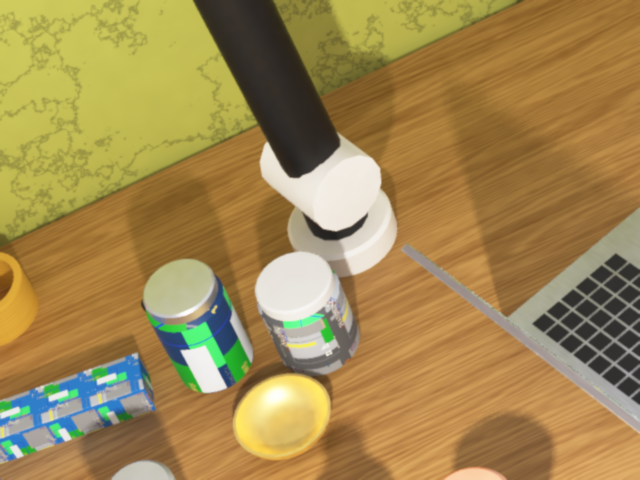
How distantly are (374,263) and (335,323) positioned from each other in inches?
5.21

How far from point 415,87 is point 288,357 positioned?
397 mm

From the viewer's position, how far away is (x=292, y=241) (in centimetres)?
184.8

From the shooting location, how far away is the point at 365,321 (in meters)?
1.796

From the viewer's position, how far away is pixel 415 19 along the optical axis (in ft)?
6.612

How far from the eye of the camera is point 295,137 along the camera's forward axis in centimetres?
171.5

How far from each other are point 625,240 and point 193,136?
51.9 centimetres

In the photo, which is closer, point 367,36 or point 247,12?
point 247,12

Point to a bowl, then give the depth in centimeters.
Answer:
(282,416), 174.1 centimeters

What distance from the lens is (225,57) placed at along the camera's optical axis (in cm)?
164.7

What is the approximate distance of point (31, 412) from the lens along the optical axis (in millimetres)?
1785

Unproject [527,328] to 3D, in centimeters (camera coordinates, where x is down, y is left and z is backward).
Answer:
(8.4, -19.7, -172.0)

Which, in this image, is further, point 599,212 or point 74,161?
point 74,161

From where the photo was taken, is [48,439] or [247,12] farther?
[48,439]

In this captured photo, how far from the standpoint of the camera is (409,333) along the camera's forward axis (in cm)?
177.1

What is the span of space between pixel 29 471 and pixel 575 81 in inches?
27.60

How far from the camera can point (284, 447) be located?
1716 mm

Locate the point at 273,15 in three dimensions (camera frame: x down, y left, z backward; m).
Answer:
(-0.201, 0.042, -1.625)
